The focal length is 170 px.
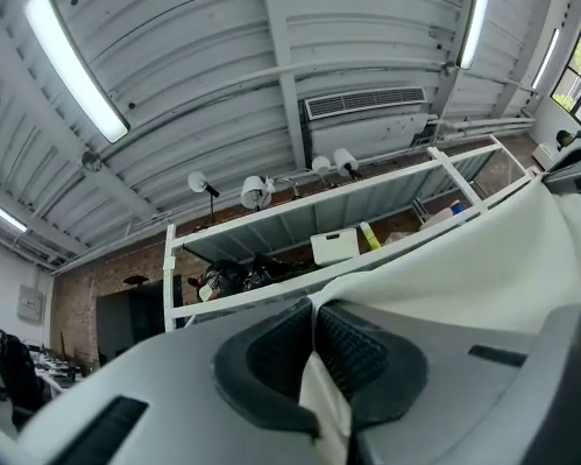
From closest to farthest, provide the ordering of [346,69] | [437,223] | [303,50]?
1. [437,223]
2. [303,50]
3. [346,69]

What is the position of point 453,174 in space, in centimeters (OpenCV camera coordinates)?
(108.5, -37.1, 84.2)

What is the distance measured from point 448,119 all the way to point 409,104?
1342 mm

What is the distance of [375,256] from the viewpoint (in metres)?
0.763

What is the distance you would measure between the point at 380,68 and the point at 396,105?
39.8 cm

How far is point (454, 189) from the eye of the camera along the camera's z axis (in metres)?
1.404

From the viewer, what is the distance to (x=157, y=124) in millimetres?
1172

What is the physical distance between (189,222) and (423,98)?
9.144ft

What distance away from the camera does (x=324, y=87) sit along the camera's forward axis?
1.228 metres

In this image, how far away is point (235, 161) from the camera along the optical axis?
175.7cm

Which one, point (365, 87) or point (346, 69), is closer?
point (346, 69)

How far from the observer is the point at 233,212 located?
1.815 meters

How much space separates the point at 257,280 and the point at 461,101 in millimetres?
3258

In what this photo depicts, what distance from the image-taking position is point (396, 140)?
1522mm

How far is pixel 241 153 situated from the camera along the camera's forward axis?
1.683 metres

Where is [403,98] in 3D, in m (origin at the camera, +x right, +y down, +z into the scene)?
(1.007, -1.214, 1.127)

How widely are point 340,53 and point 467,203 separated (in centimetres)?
197.1

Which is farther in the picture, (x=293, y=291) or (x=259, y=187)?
(x=259, y=187)

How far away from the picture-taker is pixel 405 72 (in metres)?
1.090

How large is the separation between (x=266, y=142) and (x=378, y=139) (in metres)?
1.158

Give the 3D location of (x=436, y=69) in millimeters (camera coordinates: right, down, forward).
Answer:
(1505, -1715, 1006)

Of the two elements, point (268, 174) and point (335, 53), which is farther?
point (268, 174)

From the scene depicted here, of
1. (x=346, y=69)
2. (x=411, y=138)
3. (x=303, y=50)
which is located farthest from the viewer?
(x=411, y=138)
